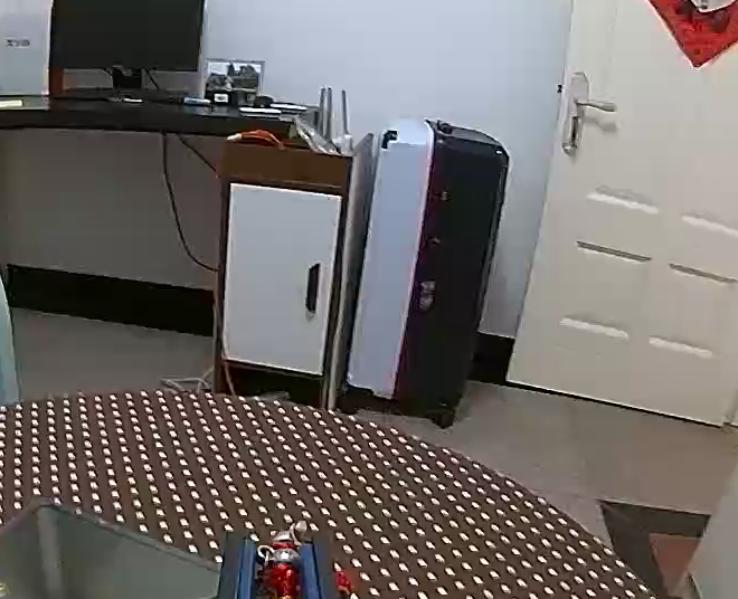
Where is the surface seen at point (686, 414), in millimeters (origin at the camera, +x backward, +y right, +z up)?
(-2219, 1119, -364)

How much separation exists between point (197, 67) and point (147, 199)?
515 millimetres

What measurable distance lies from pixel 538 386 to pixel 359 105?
1.076 meters

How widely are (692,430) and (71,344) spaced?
6.992 ft

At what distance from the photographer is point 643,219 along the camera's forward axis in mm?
2041

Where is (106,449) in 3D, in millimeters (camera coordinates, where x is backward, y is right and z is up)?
(-425, -172, -98)

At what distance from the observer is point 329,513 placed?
400mm

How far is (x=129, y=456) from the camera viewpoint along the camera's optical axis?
0.423m

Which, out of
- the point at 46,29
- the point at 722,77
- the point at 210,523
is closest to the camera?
the point at 210,523

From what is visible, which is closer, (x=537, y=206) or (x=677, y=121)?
(x=677, y=121)

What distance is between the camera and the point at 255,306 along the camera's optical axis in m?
1.709

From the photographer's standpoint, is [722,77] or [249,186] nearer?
[249,186]

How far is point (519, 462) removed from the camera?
1838 mm

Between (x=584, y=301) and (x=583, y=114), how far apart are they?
23.09 inches

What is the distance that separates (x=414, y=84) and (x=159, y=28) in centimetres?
80.9

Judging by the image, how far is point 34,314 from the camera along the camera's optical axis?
2349 millimetres

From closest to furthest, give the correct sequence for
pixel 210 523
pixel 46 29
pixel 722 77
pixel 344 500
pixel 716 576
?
1. pixel 210 523
2. pixel 344 500
3. pixel 716 576
4. pixel 722 77
5. pixel 46 29

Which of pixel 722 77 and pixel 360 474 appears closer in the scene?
pixel 360 474

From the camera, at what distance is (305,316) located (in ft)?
5.597

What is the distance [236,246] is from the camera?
165.8 centimetres

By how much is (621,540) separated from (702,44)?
144.8cm

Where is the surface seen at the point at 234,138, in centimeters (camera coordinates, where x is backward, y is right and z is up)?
(-157.8, -30.7, 38.4)

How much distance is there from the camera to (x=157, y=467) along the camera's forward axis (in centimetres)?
41.6
